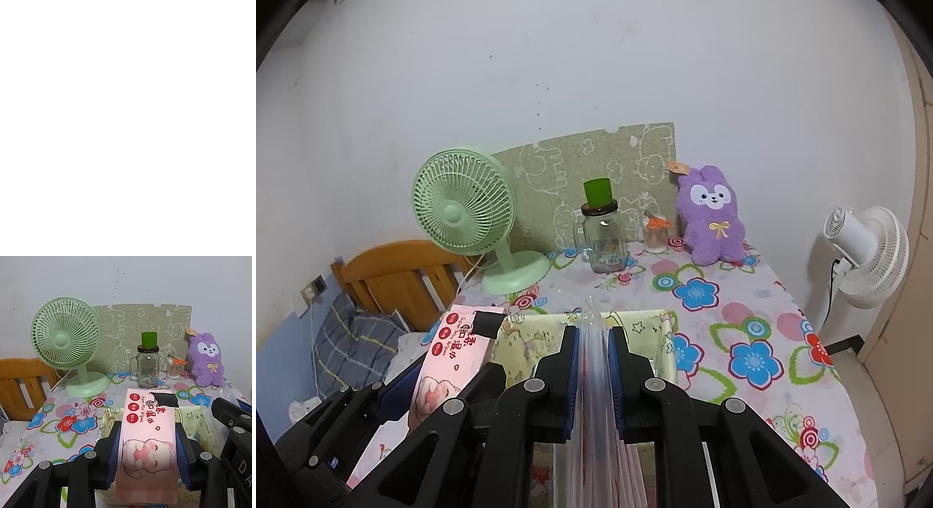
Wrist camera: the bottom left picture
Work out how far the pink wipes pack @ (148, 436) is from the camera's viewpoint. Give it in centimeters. 10.3 cm
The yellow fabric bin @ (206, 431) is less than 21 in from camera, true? yes
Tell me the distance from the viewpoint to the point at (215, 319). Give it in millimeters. 546 mm
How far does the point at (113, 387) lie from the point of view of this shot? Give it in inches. 22.4 in
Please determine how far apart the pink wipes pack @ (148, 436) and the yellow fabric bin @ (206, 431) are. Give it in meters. 0.198 m
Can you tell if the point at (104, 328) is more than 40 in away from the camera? no
